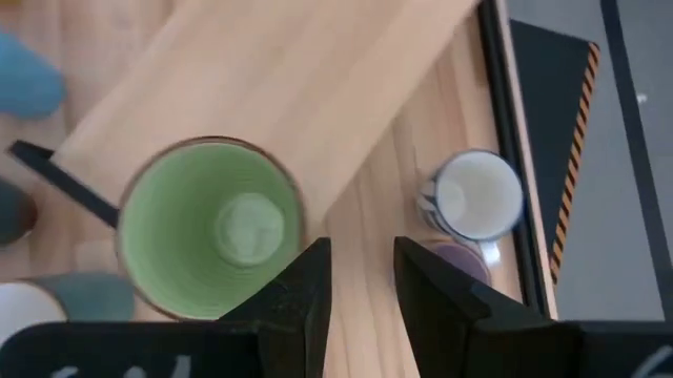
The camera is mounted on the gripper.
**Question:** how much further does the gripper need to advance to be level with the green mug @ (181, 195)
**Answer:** 73 millimeters.

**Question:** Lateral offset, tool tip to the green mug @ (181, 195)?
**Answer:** 91 millimeters left.

